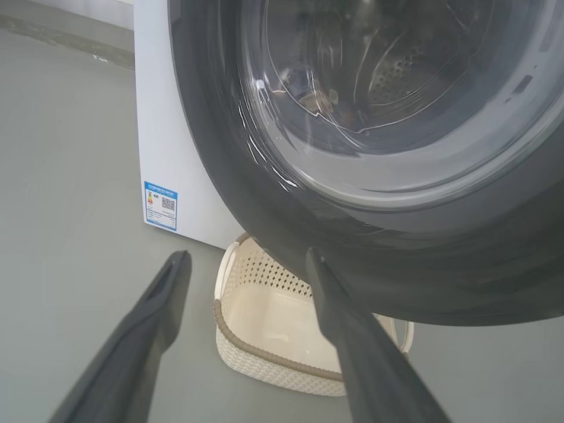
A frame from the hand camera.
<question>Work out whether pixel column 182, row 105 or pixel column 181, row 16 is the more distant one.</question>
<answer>pixel column 182, row 105</answer>
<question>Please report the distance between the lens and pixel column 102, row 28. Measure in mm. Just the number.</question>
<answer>950</answer>
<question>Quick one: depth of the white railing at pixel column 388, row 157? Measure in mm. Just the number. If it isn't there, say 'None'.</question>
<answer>None</answer>
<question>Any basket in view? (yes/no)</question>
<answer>Yes.</answer>
